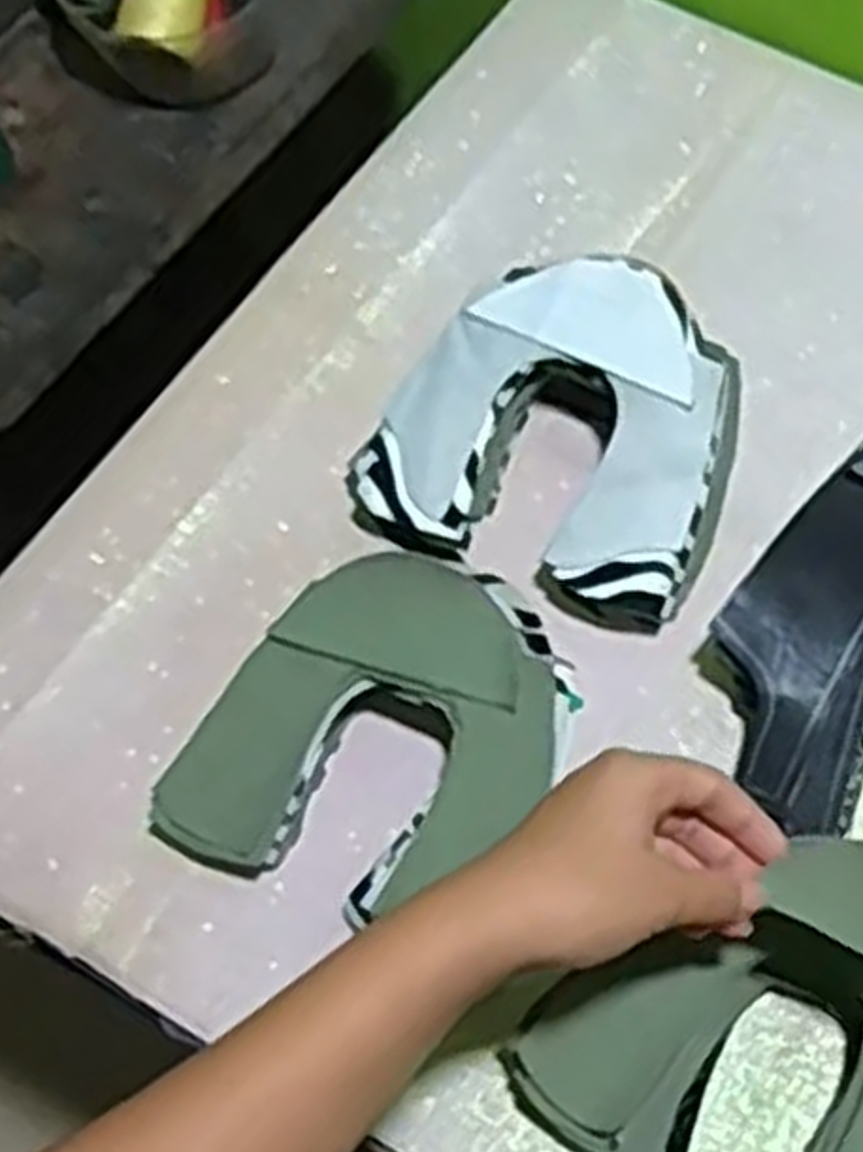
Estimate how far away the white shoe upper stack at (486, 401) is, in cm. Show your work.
Endpoints: (401, 383), (720, 510)
Actual size: about 16.1 cm
Size in the image = sqrt((720 - 401)^2 + (510 - 383)^2) = 343 px
Focal length: about 1410 px
Depth = focal length * actual size / size in the image = 1410 * 16.1 / 343 = 66.2 cm
